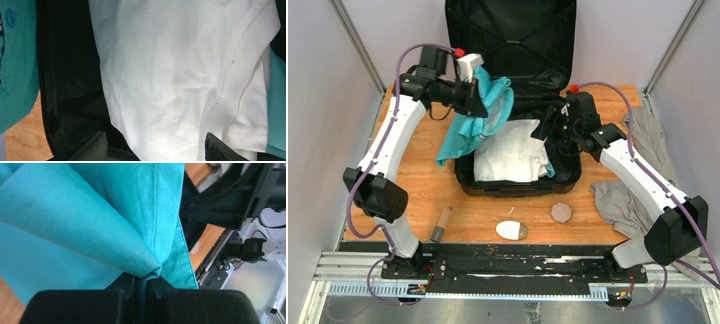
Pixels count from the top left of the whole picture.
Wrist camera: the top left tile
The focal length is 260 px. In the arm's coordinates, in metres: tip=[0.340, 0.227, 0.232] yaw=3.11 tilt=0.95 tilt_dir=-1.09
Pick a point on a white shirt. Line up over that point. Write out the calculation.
White shirt: pixel (182, 50)
Where the gripper would land: (223, 118)
Gap right in the picture ≈ -0.044 m
Gap up in the picture ≈ 0.062 m
Picture right, in the arm's axes = (cos(yaw), sin(yaw)) = (cos(3.11), sin(3.11)) = (-1.000, 0.032)
Picture up, in the arm's axes = (-sin(yaw), cos(yaw)) = (-0.032, -1.000)
Move = gap right × picture right + gap up × picture up = -0.044 × (-1.000, 0.032) + 0.062 × (-0.032, -1.000) = (0.042, -0.063) m
Target = tip + move = (0.340, 0.227) + (0.042, -0.063) = (0.382, 0.164) m
Distance to move = √(0.042² + (-0.063)²) = 0.076 m
Lined up before the move (within 0.02 m)? 0.076 ≥ 0.02, so no
